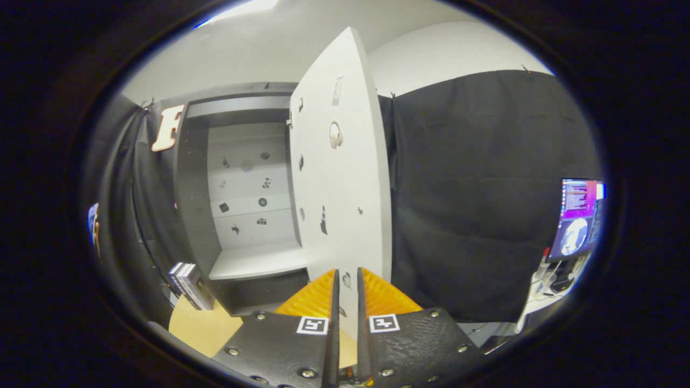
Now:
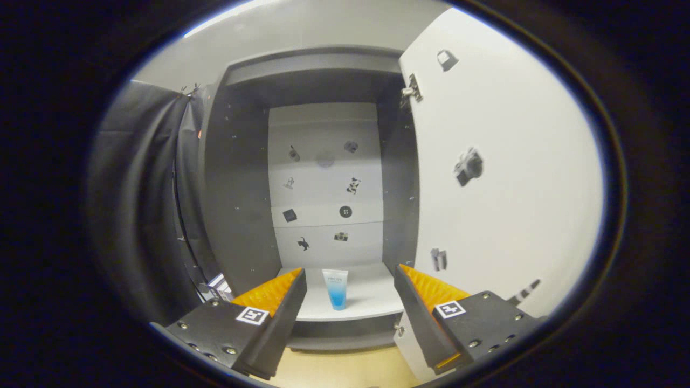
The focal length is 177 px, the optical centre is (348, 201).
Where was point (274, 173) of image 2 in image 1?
[211, 177]
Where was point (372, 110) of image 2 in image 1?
[281, 128]
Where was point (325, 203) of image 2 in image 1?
[248, 197]
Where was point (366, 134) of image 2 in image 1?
[276, 146]
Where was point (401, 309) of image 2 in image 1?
[302, 262]
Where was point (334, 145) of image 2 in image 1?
[253, 155]
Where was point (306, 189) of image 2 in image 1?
[235, 188]
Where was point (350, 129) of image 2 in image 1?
[264, 143]
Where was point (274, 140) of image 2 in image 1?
[213, 153]
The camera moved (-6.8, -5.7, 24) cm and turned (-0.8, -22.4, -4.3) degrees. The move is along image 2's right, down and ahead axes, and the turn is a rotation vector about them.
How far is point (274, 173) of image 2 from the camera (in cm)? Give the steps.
Match in image 1: (211, 177)
Lens distortion: too large to triangulate
Depth by eye ~ 51.2 cm
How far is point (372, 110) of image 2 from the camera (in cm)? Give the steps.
Match in image 1: (281, 128)
Lens distortion: too large to triangulate
Depth by eye ~ 51.0 cm
